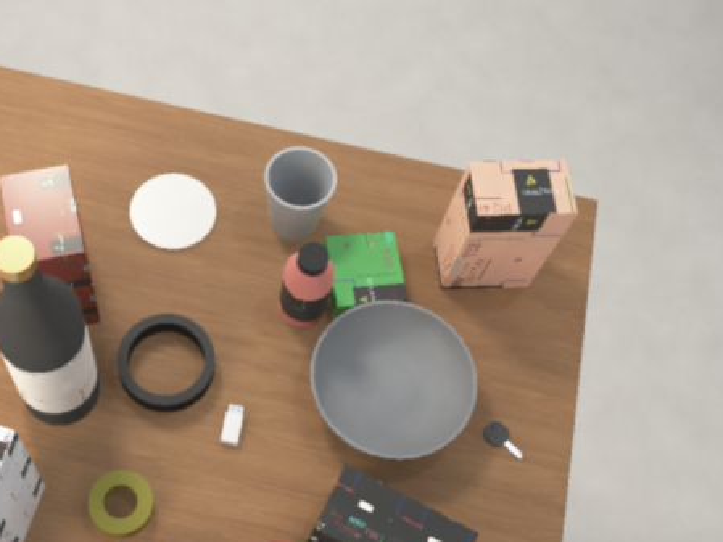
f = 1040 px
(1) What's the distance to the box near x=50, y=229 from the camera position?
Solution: approx. 90.2 cm
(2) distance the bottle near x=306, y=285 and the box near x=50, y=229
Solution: approx. 24.6 cm
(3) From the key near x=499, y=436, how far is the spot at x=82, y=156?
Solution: approx. 53.4 cm
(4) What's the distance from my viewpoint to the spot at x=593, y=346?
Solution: approx. 186.9 cm
